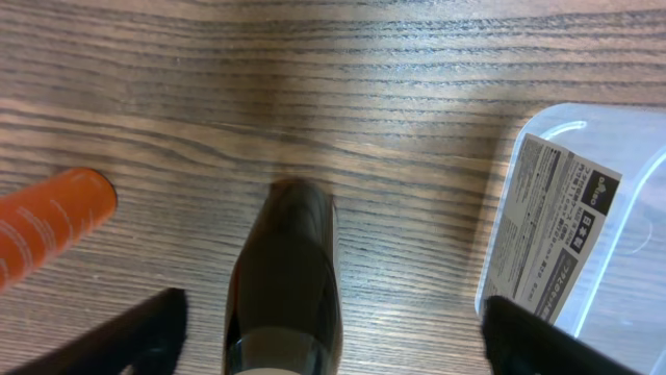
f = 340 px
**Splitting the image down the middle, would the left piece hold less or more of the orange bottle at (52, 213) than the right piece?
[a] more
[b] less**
a

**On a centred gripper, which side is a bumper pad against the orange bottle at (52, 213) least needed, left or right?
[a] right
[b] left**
a

